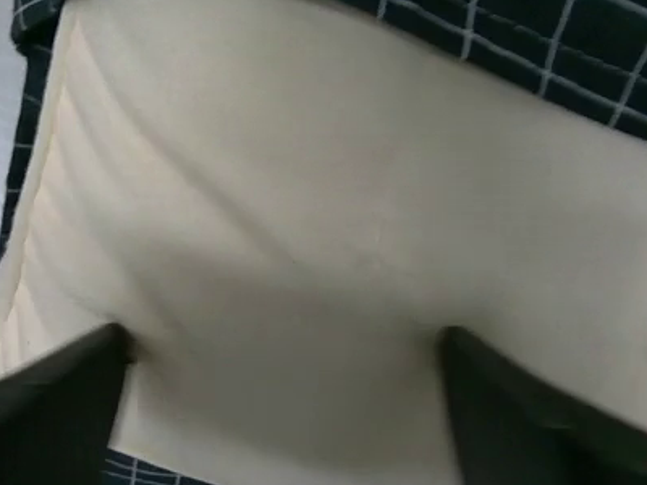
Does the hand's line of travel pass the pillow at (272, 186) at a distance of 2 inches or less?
yes
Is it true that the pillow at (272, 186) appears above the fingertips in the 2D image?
yes
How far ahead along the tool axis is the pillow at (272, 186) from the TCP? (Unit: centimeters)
2 centimeters
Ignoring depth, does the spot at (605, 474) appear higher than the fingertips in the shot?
no
